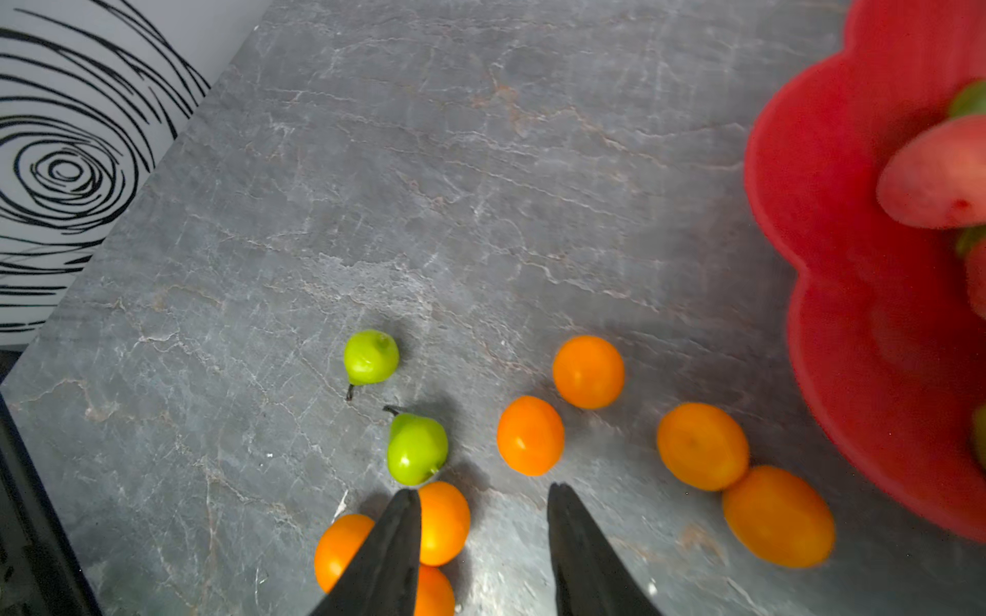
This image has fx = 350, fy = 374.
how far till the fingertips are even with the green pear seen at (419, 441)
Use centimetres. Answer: 6.1cm.
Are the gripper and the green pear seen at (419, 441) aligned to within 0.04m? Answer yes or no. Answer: No.
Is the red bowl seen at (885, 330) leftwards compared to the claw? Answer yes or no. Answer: No.
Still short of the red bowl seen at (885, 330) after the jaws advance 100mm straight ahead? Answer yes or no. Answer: No.
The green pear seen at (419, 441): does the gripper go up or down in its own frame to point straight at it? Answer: Down.
